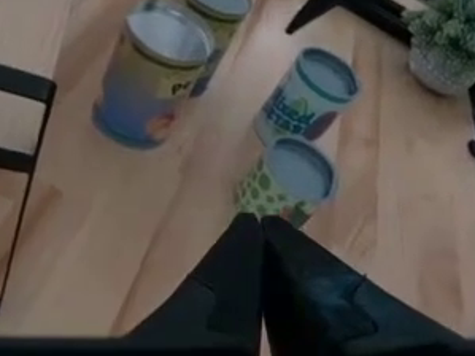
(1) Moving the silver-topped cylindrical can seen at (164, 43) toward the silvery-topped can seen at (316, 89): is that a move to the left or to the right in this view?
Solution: Right
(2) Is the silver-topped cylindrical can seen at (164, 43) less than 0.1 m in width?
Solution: Yes
